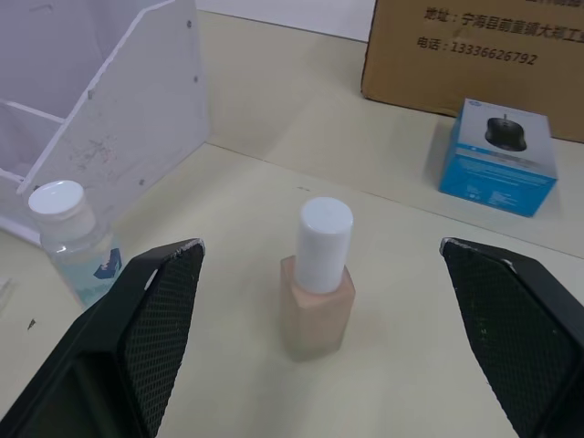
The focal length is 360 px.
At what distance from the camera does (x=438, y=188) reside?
1.151 feet

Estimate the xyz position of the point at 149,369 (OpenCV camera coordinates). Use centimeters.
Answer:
(-2.6, 2.8, 6.6)

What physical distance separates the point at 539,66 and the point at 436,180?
0.543 ft

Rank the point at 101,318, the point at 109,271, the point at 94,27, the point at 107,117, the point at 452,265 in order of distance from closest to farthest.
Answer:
the point at 101,318 < the point at 452,265 < the point at 109,271 < the point at 107,117 < the point at 94,27

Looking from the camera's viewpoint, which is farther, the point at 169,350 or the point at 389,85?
the point at 389,85

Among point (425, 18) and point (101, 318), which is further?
point (425, 18)

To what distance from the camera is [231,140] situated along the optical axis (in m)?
0.39

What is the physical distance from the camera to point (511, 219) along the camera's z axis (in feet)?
1.06

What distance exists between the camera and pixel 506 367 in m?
0.07

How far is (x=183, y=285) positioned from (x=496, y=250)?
0.07m

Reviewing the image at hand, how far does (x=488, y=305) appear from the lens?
80 millimetres

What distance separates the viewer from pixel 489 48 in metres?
0.37

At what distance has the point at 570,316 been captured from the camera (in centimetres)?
6.2

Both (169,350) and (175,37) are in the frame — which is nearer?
(169,350)

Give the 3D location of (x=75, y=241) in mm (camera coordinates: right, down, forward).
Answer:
(-102, 12, 167)

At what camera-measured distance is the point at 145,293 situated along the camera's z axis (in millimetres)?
67

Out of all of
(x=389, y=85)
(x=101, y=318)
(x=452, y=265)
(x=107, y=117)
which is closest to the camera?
(x=101, y=318)

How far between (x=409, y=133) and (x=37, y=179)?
1.202 feet

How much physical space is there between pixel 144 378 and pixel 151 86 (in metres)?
0.26

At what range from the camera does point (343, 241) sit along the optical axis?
0.521ft

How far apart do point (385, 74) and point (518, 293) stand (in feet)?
1.33

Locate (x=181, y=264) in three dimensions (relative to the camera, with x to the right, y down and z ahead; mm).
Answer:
(-26, 11, 85)

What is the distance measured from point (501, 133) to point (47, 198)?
358 mm
